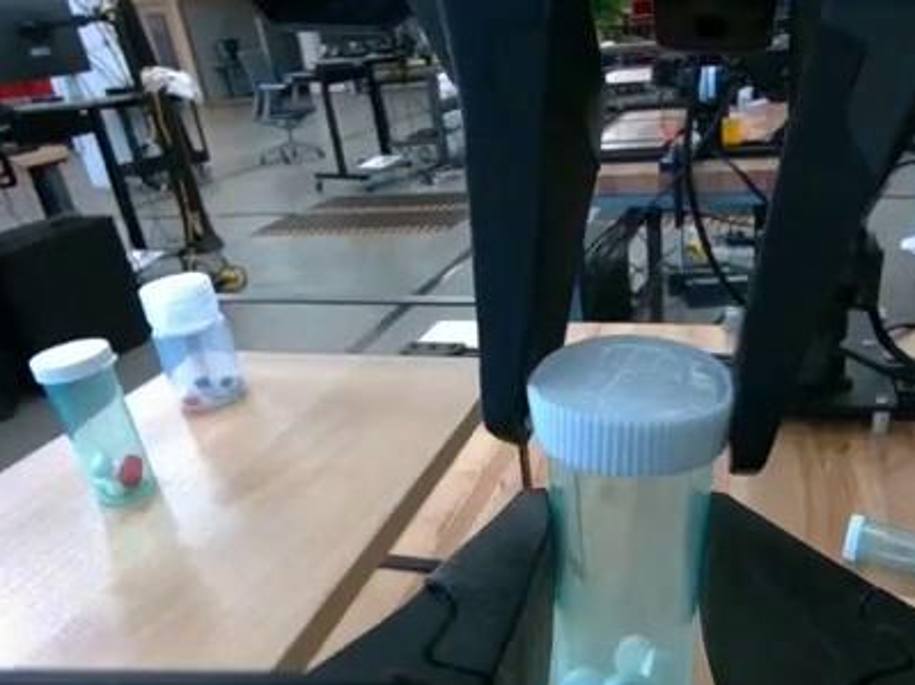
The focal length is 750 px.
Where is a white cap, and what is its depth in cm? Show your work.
Location: (627, 392)
Endpoints: (530, 406), (730, 406)
Span in pixels = 730 - 530 = 200 px
Actual span: about 2.4 cm
Depth = focal length * actual span / span in pixels = 750 * 2.4 / 200 = 9.0 cm
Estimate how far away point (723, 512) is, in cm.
9.7
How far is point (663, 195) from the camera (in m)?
1.588
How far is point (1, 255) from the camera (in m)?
2.503
